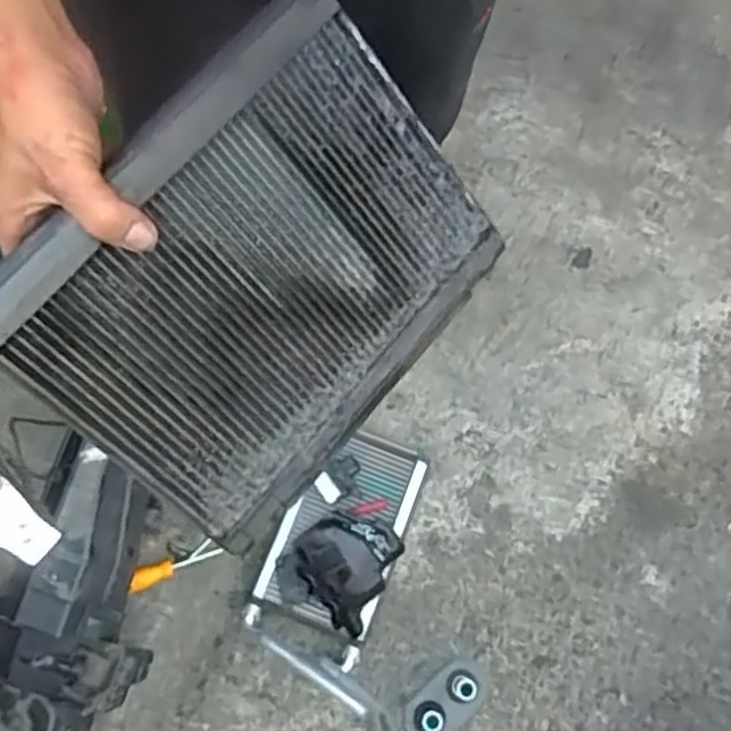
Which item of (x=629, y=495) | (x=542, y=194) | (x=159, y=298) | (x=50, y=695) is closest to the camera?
(x=159, y=298)

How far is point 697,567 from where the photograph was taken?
1073 mm

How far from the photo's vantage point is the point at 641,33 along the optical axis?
1.315 metres

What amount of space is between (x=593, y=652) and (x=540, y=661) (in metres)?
0.071

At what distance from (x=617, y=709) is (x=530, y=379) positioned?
44.4 centimetres

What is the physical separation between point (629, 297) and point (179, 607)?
2.525 ft

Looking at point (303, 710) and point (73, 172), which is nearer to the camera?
point (73, 172)

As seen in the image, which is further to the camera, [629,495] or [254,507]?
[629,495]

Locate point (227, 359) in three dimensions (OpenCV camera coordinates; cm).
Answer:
(-8.4, -0.4, 47.9)

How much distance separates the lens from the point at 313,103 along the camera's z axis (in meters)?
0.476

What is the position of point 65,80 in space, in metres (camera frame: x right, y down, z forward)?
(-0.149, -0.141, 0.391)

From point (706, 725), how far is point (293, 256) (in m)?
0.891

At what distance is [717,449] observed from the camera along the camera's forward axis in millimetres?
1128

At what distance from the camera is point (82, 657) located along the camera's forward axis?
0.834m

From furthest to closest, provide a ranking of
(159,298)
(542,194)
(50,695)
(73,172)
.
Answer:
(542,194) → (50,695) → (159,298) → (73,172)

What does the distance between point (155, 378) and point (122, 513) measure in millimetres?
461

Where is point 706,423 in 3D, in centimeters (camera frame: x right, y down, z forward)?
(48.6, 8.2, 113.7)

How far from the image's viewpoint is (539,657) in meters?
1.033

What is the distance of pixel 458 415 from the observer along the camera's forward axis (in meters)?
1.117

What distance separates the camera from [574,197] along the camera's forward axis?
1.223 meters

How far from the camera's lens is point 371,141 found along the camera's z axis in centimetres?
50.0

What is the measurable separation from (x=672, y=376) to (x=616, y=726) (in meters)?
0.481

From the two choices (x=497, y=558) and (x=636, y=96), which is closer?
(x=497, y=558)
